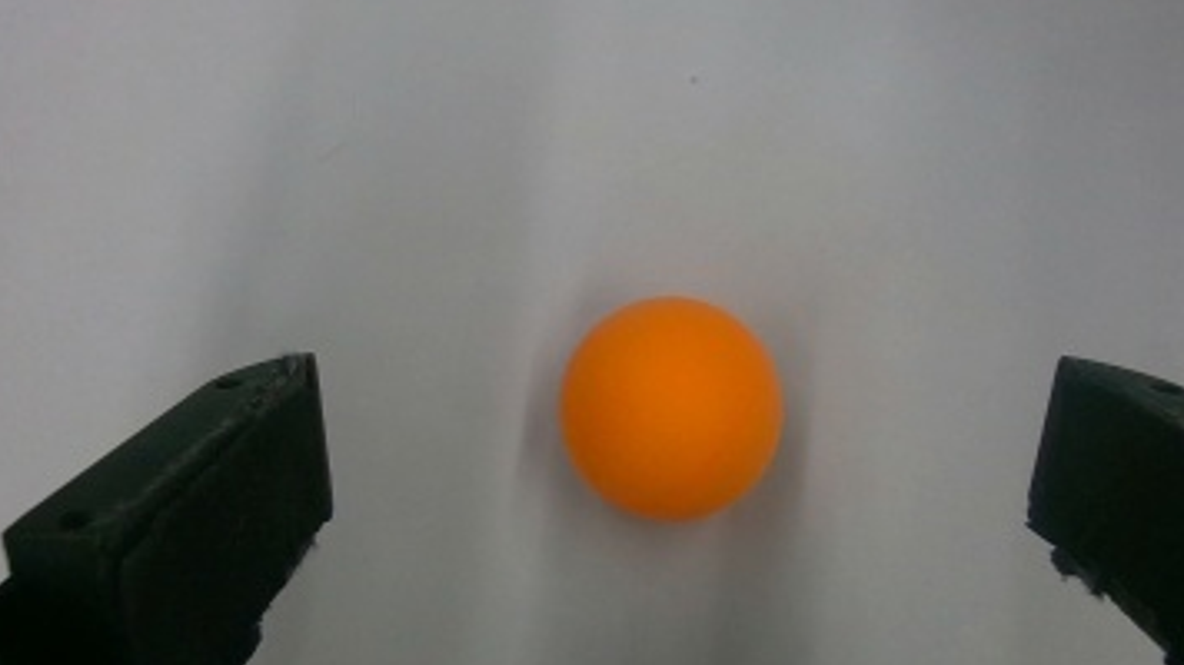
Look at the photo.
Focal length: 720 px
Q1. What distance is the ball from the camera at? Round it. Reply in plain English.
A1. That's 12 centimetres.

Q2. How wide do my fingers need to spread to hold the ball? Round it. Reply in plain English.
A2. It's about 4 centimetres across.

